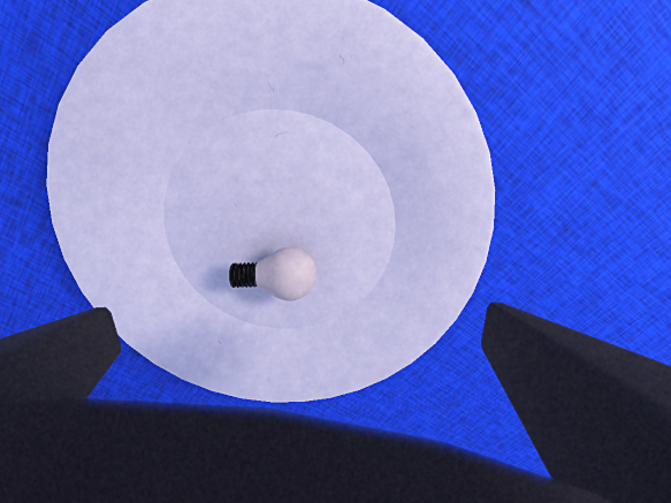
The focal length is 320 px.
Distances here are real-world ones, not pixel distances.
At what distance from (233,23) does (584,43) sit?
16.2cm

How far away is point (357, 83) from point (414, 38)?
29 mm

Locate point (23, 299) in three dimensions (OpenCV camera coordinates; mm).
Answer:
(-194, 30, 196)

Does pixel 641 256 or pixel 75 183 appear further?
pixel 641 256

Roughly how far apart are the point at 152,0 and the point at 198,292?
14.3 centimetres

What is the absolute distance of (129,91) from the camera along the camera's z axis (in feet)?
0.465

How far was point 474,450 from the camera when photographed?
265 millimetres

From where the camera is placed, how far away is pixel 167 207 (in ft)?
0.568

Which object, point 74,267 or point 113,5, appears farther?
point 74,267

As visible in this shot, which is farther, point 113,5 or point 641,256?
point 641,256

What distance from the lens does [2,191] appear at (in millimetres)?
170

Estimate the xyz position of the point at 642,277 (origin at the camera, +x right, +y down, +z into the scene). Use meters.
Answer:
(0.194, 0.017, 0.206)

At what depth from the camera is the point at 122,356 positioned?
216 millimetres

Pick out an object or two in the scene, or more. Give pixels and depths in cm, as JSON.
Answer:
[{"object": "plate", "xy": [261, 168], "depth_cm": 16.7}, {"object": "bulb", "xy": [277, 274], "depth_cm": 16.1}]

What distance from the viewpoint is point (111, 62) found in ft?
0.441

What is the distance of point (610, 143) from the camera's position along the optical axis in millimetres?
172

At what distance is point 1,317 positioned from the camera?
20.1cm

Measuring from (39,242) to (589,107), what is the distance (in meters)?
0.308
